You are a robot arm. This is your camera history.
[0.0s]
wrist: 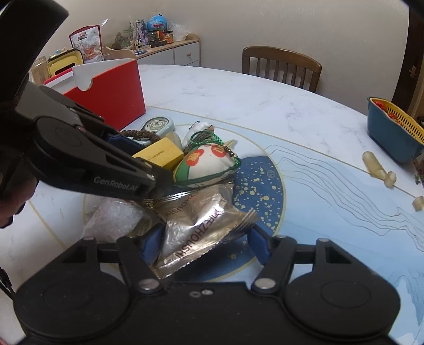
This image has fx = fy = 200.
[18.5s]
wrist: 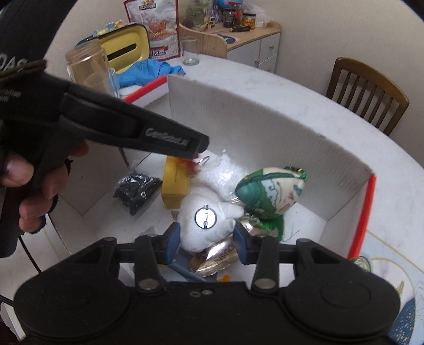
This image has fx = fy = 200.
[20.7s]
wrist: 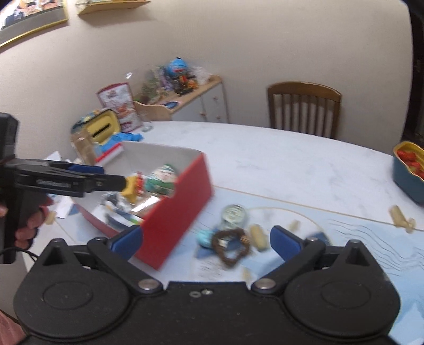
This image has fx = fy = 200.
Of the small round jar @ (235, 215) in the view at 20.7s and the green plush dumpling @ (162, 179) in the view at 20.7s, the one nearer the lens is the small round jar.
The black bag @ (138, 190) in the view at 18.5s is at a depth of 24 centimetres.
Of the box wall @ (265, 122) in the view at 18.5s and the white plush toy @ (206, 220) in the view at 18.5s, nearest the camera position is the white plush toy.
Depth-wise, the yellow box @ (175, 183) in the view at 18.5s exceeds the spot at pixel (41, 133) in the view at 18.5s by 16 centimetres.
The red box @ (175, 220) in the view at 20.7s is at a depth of 33 centimetres.
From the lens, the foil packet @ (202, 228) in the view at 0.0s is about 13 centimetres away.
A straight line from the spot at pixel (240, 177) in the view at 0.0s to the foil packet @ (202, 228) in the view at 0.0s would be 12 centimetres long.
